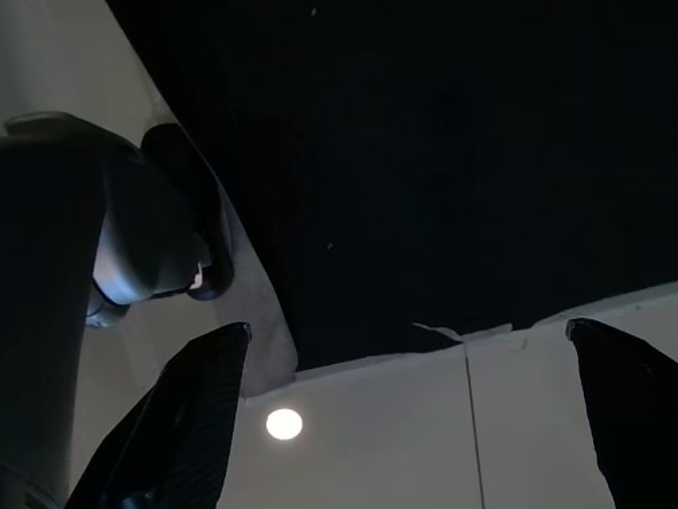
Hey, which is nearer the camera, the point at (448, 197) or the point at (468, 451)? Use a full sentence. Answer: Of the two, the point at (448, 197) and the point at (468, 451), the one nearest the camera is the point at (448, 197).
How far away does the point at (258, 329) sit from the point where this was shot? Use centimetres. Use a full sentence. Answer: The point at (258, 329) lies at roughly 63.2 centimeters from the camera.
how far away is the point at (643, 294) from the camera in this shot
Use centimetres. Use a full sentence. Answer: The distance between the lens and the point at (643, 294) is 65.9 centimeters.
Tell me the distance between the point at (472, 260) and the point at (468, 451). Use centimetres. Use a full sentence. Answer: Taking depth into account, the point at (472, 260) and the point at (468, 451) are 26.1 centimeters apart.
Check whether the distance from the camera to the point at (429, 385) exceeds 30 centimeters. (Y/N) Answer: Y
